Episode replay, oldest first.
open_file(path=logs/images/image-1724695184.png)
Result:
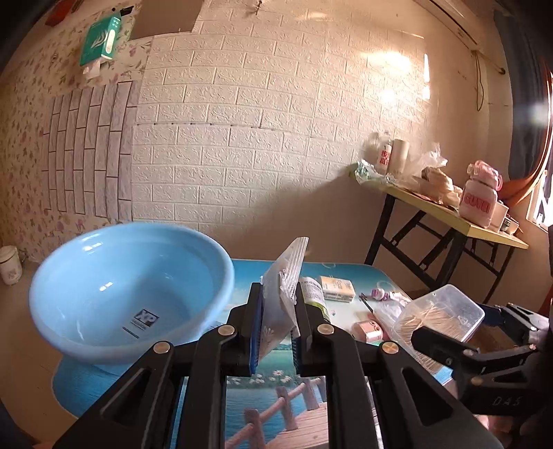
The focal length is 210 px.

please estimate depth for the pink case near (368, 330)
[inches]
The depth is 9.9in.
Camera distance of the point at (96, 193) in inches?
The camera is 26.6in from the point at (96, 193).
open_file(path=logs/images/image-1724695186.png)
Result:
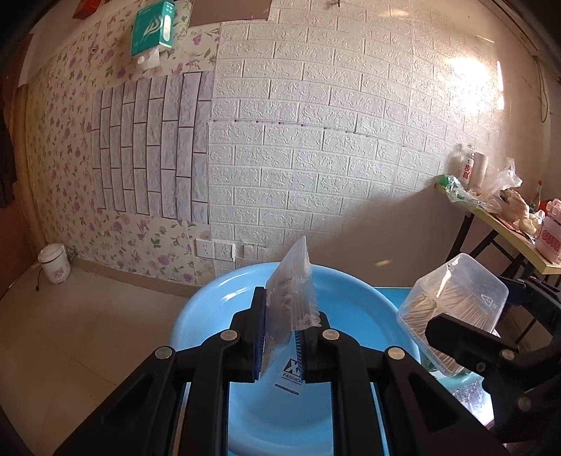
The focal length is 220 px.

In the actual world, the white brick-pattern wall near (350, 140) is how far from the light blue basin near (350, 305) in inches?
23.3in or so.
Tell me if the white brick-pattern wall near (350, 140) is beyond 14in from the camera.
Yes.
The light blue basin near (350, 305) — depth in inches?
10.8in, roughly.
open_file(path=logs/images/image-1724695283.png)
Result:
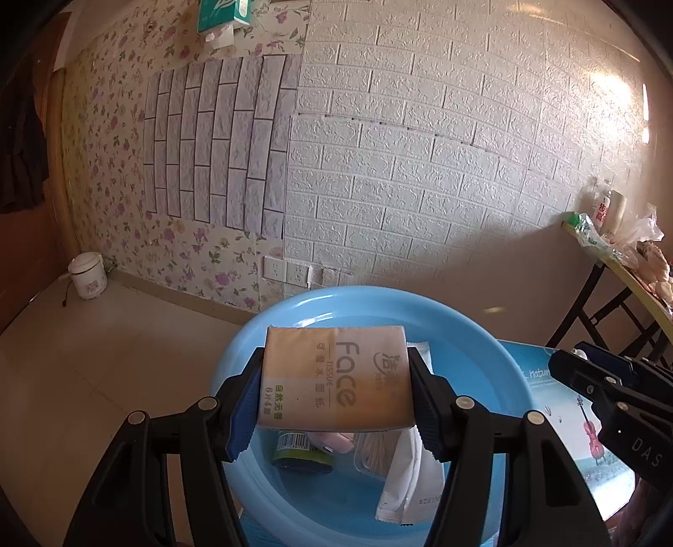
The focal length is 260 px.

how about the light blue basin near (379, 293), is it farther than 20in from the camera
No.
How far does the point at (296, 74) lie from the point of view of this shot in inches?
21.0in, roughly.
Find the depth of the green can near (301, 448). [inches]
6.5in, roughly.
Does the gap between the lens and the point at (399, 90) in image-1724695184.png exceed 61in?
No.
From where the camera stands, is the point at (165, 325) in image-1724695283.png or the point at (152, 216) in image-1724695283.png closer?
The point at (152, 216) in image-1724695283.png is closer to the camera.
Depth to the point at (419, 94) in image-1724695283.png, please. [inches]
About 20.3in.
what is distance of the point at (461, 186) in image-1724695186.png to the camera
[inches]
Its depth is about 20.1in.
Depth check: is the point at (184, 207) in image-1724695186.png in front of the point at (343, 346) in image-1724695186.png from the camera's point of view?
No.
